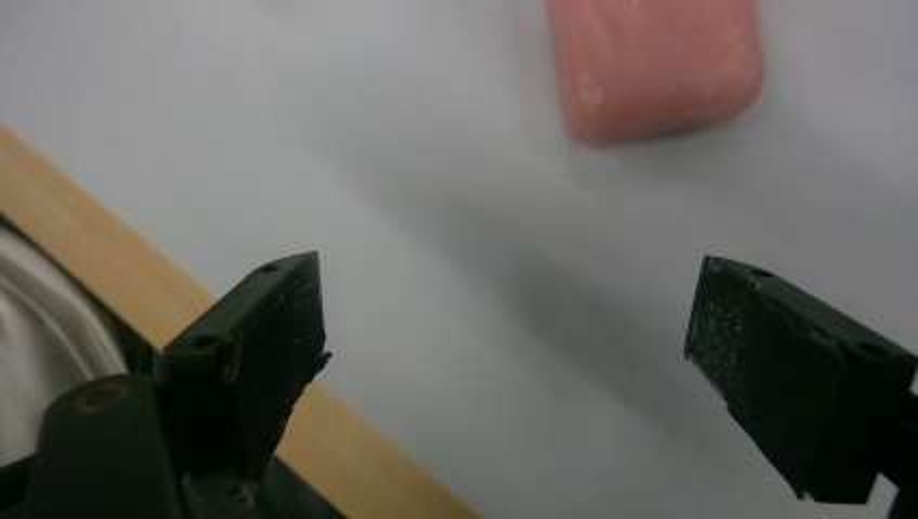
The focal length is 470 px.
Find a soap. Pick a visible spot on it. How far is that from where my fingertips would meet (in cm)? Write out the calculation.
Where the fingertips would meet: pixel (495, 286), depth ≈ 11.2 cm
Soap: pixel (654, 65), depth ≈ 12.7 cm
Ahead = object depth − fingertip depth = 12.7 − 11.2 = 1.5 cm
Right of the fingertips ≈ 4.4 cm
Down from the fingertips ≈ -5.9 cm
Straight-line distance = √(ahead² + right² + down²) = √(1.5² + 4.4² + (-5.9)²) = 7.5 cm
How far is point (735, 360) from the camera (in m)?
0.083
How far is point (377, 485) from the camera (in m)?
0.176
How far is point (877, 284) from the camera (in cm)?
14.6
